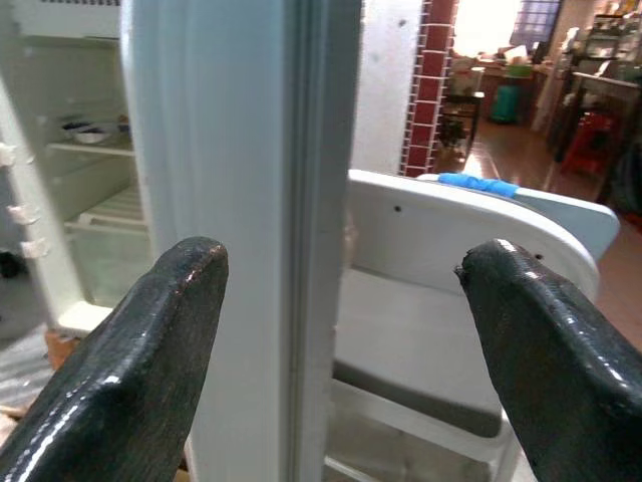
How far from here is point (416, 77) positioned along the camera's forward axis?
2.799 ft

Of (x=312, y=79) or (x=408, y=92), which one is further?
(x=408, y=92)

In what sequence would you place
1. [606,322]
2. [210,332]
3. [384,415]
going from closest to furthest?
[606,322] < [210,332] < [384,415]

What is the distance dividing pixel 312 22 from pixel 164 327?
0.616ft

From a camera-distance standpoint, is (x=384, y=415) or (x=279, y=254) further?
(x=384, y=415)

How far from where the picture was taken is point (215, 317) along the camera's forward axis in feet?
0.311

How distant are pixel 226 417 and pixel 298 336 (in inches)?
4.51

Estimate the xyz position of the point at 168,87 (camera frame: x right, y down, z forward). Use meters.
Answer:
(-0.085, -0.082, 0.227)

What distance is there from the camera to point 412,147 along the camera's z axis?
0.915 metres

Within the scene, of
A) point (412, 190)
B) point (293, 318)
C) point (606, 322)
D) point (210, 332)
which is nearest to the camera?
point (606, 322)

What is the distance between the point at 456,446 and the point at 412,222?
0.339 metres

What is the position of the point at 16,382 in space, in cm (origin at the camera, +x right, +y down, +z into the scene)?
(-79.0, 38.1, 105.8)

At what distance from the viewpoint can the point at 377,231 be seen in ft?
1.547

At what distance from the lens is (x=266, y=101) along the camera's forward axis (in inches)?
9.45

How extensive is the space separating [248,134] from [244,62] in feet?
0.132

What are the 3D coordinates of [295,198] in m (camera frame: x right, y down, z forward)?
(-0.016, -0.023, 0.253)

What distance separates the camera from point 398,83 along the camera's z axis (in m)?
0.887

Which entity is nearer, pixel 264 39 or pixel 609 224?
pixel 264 39

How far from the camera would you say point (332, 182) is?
0.793ft

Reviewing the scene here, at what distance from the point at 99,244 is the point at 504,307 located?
976mm

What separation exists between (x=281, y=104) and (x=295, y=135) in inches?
0.76

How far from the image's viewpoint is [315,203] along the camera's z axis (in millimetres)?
244

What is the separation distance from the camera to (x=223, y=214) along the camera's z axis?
0.877 feet
